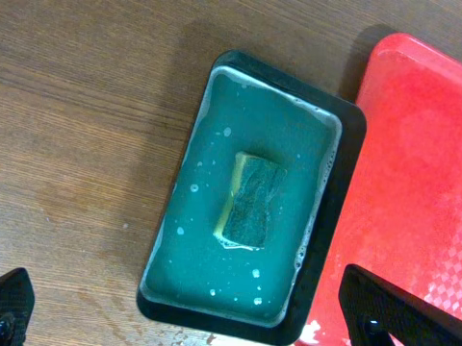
the sponge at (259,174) depth from viewpoint (centimetres): 32.8
the sponge left-right relation to gripper: right
